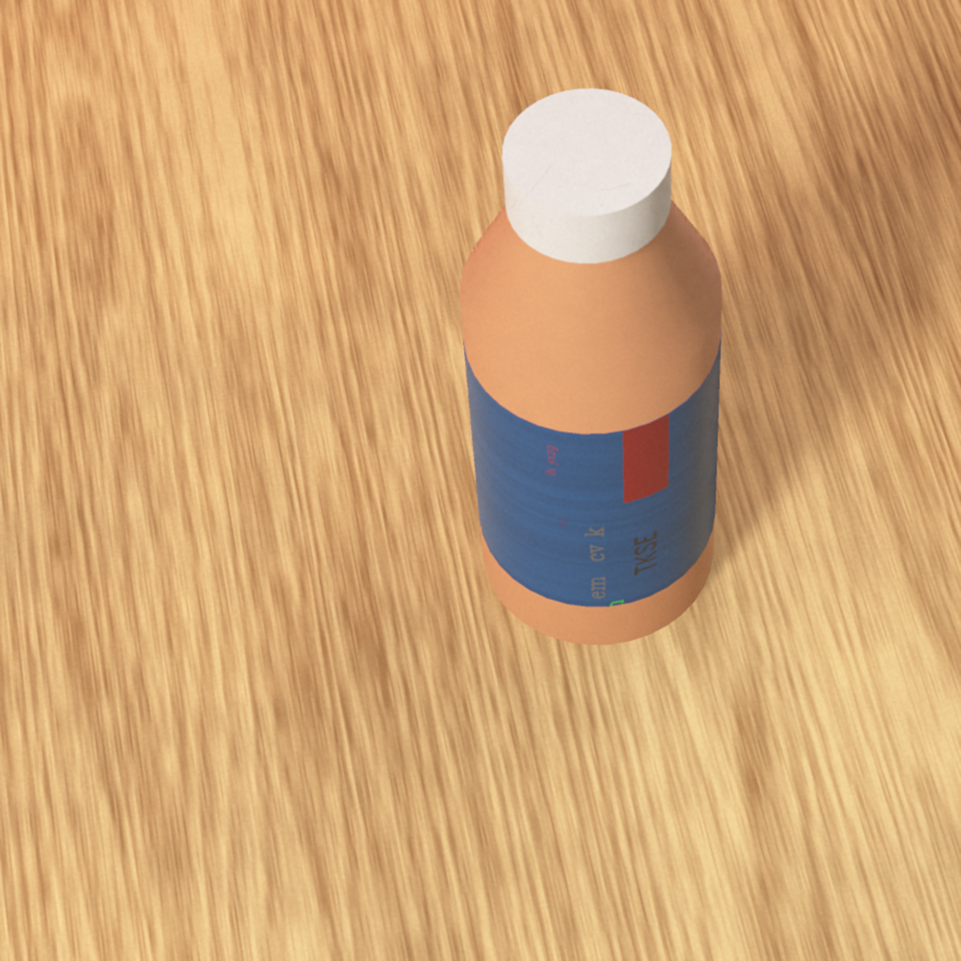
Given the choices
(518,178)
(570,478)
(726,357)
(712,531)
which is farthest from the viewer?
(726,357)

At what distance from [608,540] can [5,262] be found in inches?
7.11

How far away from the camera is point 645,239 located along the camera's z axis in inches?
19.50

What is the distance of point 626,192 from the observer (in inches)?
19.16

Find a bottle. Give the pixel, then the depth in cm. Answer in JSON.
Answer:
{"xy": [593, 376], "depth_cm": 50.9}

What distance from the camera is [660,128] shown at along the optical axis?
49.5cm

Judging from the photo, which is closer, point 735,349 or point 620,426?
point 620,426

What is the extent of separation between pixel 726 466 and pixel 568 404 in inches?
3.97

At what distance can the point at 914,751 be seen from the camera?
56.4cm

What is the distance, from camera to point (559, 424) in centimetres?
52.0

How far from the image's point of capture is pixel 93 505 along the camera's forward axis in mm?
609

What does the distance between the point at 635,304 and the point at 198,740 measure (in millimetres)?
141

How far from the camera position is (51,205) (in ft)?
2.17

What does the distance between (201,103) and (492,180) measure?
0.08m

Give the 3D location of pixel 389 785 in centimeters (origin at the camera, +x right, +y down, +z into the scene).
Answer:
(-1.8, 6.2, 56.6)

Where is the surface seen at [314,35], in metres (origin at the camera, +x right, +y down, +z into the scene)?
(-0.041, -0.110, 0.687)

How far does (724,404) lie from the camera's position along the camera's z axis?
0.62m

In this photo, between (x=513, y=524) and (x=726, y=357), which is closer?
(x=513, y=524)
